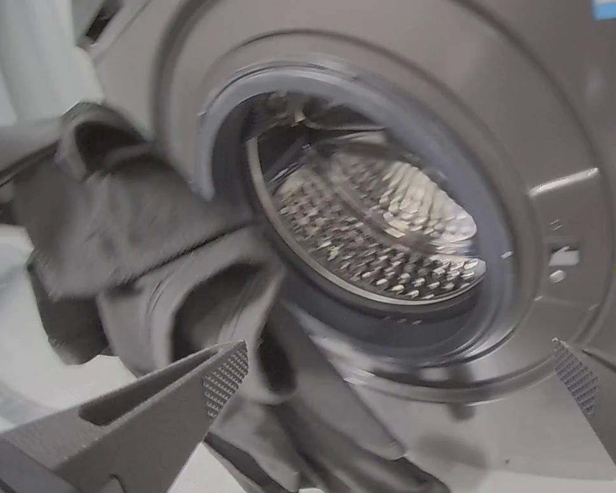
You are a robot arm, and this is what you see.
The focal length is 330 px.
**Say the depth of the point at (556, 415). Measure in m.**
0.272 metres.

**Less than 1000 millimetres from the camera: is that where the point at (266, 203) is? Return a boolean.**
True

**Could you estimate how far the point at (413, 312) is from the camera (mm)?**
395 millimetres.

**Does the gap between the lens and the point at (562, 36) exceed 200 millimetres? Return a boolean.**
False

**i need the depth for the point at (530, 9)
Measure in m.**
0.099 metres.

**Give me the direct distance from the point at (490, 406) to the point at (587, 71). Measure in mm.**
347 millimetres.

